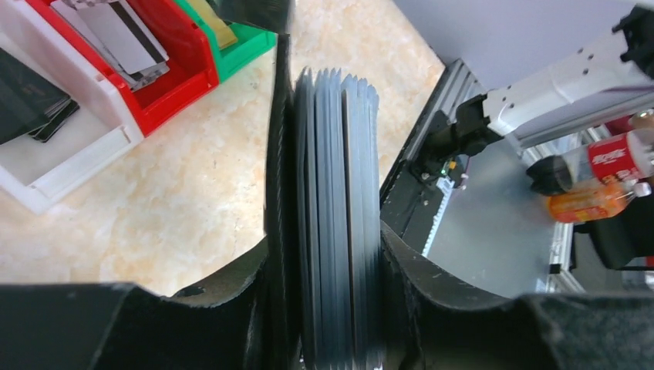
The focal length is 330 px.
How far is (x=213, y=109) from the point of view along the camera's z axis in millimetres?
449

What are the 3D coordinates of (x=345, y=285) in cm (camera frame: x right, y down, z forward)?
(0.4, 2.9, 9.8)

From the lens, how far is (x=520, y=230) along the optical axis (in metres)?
0.804

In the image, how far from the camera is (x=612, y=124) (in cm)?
81.7

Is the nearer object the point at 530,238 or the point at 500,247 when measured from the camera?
the point at 500,247

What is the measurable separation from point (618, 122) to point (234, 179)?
2.928 ft

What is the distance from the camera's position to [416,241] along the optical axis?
0.594m

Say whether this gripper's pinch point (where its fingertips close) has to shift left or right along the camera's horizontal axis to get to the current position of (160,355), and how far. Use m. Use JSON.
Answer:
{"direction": "left", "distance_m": 0.021}

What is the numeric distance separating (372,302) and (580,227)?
9.227 feet

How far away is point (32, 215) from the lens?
319 millimetres

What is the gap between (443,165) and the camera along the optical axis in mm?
682

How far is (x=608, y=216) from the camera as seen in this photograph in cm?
82.3

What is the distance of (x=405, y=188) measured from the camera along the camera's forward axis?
61.5 centimetres

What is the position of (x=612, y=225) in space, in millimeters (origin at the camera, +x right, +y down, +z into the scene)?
(1849, 267, 2172)

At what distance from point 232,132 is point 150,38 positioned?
0.147 metres

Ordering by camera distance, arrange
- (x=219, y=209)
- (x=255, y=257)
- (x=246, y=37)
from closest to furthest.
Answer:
(x=255, y=257), (x=219, y=209), (x=246, y=37)

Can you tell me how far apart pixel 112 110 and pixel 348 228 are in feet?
1.085

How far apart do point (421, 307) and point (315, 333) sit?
43 millimetres

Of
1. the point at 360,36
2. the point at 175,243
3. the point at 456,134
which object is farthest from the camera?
the point at 360,36

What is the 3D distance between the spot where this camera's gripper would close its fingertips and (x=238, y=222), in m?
0.308

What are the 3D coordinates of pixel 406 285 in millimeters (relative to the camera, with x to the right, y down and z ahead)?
(17, 23, 77)

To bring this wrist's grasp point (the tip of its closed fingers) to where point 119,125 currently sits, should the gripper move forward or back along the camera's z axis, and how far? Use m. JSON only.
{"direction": "forward", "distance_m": 0.195}

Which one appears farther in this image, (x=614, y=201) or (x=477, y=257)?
(x=614, y=201)

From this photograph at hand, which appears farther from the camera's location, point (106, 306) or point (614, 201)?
point (614, 201)

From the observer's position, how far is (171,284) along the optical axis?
37.0 cm

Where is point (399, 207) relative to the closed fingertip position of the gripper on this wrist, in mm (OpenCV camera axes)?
(119, 21, 446)

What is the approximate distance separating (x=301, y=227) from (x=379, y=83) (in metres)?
0.602
